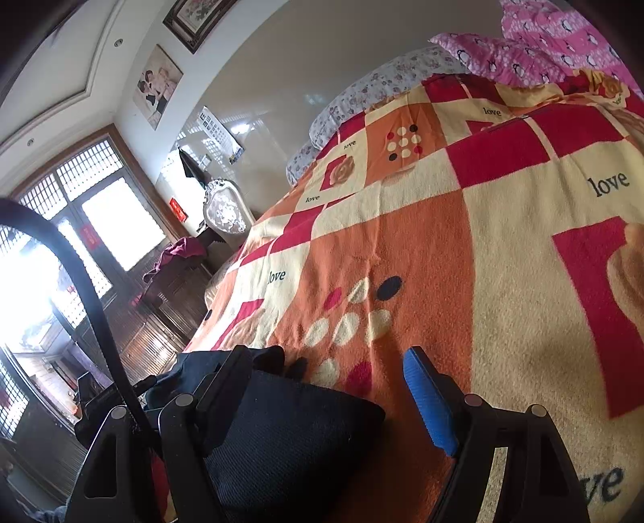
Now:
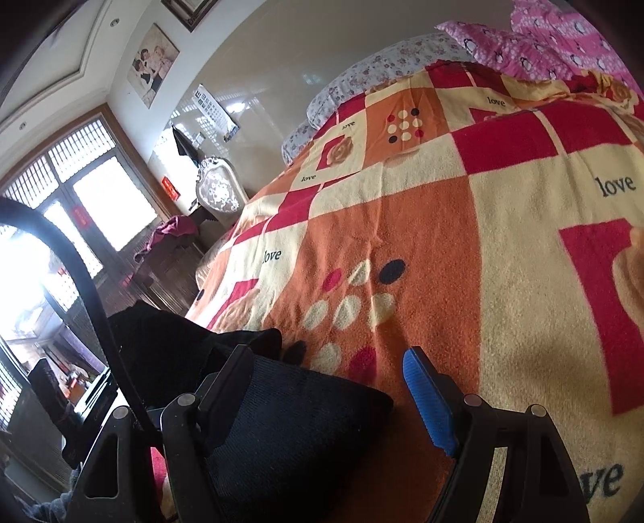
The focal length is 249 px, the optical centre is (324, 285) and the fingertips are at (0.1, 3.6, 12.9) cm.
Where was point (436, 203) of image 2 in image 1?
[431, 219]
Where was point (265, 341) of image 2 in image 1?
[268, 357]
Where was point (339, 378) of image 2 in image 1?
[336, 391]
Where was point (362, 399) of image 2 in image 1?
[357, 410]
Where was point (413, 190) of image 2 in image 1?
[410, 208]
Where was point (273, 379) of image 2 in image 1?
[272, 393]
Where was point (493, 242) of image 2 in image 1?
[487, 254]
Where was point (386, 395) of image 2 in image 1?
[379, 407]
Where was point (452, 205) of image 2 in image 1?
[447, 220]
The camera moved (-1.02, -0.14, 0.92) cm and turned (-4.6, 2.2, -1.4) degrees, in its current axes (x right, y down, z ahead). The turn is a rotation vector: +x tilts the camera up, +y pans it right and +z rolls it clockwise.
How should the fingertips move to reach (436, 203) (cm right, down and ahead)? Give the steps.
In image 1: (431, 219)
Lens distortion: too large to triangulate
Estimated depth ≈ 24.6 cm
Right of the camera ≈ 12.5 cm
Down from the camera ≈ -9.1 cm
Offset = (right, down, depth) - fingertips = (12.5, -9.1, 24.6) - (0.1, 3.6, 12.9) = (12.4, -12.7, 11.7) cm
Would closing now pinch that exact spot? no
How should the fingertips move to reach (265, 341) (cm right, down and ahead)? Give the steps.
In image 1: (268, 357)
Lens distortion: small
With the camera's turn undone = (268, 357) rotated by (4.6, -2.2, 1.4) degrees = (258, 335)
Parallax in x = 258 - 265 = -7 px, too small to triangulate
Estimated depth ≈ 23.4 cm
Right of the camera ≈ -5.8 cm
Down from the camera ≈ 5.5 cm
Offset = (right, down, depth) - fingertips = (-5.8, 5.5, 23.4) - (0.1, 3.6, 12.9) = (-5.9, 1.9, 10.5) cm
Would closing now pinch that exact spot? no
